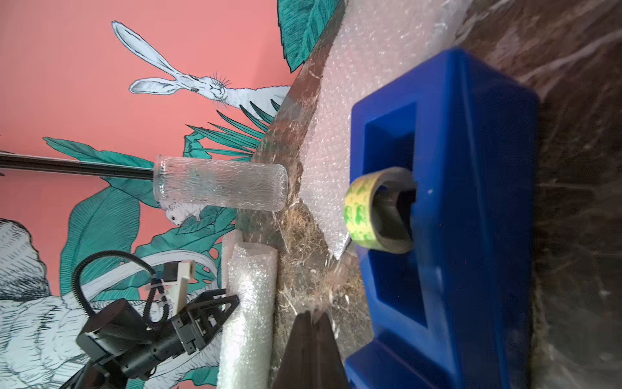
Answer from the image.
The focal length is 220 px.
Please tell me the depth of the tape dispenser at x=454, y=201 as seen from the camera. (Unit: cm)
Approx. 8.0 cm.
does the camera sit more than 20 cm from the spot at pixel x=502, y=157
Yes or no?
No.
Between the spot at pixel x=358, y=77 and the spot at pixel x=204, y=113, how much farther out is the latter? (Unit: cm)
Approx. 33.8 cm.
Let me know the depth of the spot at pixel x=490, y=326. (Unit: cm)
Approx. 8.9 cm.
